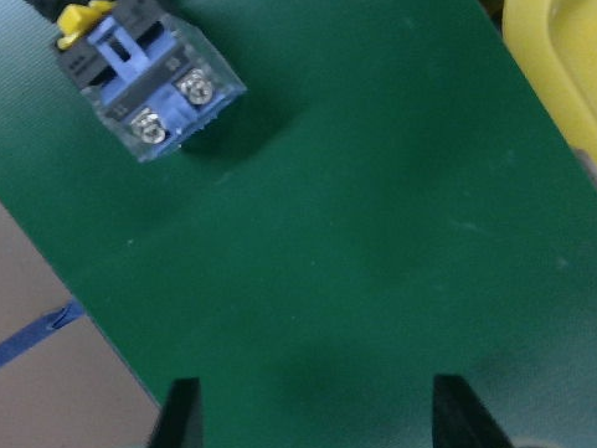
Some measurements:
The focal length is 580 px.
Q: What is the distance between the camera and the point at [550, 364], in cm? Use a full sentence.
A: In this image, the depth of the point at [550, 364] is roughly 17.9 cm.
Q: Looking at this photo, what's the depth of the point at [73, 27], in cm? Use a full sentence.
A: The point at [73, 27] has a depth from the camera of 13.3 cm.
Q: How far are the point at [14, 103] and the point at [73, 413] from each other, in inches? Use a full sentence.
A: A straight line from the point at [14, 103] to the point at [73, 413] would be 6.8 in long.
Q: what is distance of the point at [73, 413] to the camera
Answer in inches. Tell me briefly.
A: The depth of the point at [73, 413] is 11.0 in.
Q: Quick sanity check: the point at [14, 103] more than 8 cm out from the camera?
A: Yes.
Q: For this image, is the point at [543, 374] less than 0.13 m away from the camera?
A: No.
